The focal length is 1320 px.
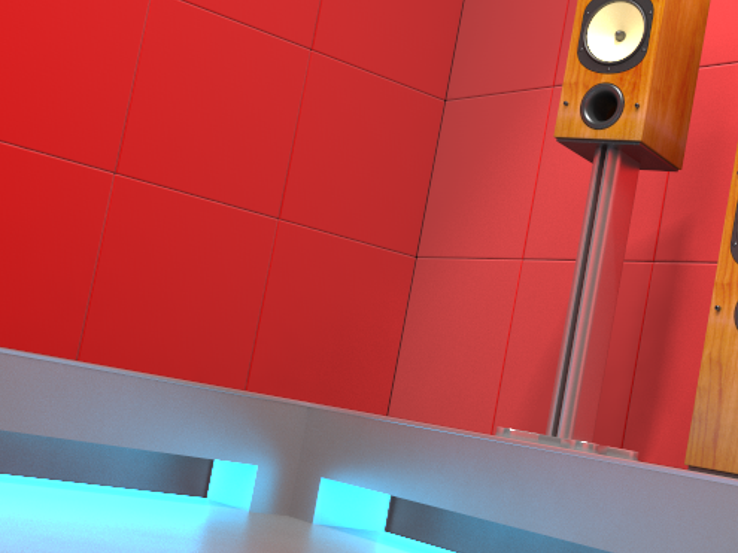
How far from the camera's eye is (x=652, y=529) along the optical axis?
205 centimetres

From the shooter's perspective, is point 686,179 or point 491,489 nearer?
point 491,489

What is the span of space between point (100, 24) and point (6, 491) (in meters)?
1.48

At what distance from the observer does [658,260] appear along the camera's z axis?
10.7 ft

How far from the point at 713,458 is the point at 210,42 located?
1.99 meters

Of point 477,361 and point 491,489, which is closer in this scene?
point 491,489

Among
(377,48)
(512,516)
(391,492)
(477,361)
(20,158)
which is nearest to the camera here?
(512,516)

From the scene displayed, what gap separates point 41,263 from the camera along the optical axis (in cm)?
343

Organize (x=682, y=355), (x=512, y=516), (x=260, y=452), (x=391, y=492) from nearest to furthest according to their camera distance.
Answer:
(x=512, y=516), (x=391, y=492), (x=260, y=452), (x=682, y=355)

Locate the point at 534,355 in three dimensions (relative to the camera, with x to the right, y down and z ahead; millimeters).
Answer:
(448, 214, 3552)

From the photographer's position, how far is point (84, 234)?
349 centimetres

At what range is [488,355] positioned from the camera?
3.71 m

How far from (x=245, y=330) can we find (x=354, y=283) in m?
0.39

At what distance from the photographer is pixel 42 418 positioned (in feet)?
8.53

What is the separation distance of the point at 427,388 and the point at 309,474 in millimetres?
1073

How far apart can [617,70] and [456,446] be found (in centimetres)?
86

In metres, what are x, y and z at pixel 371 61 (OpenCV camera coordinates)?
(0.01, -0.64, 3.98)

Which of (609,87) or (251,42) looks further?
(251,42)

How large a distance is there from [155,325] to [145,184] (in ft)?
1.24

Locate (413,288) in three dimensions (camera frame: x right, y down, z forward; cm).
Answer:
(14, 4, 407)

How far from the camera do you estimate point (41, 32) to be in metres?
3.42

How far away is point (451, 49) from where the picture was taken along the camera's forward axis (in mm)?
4147

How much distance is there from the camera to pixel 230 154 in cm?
372
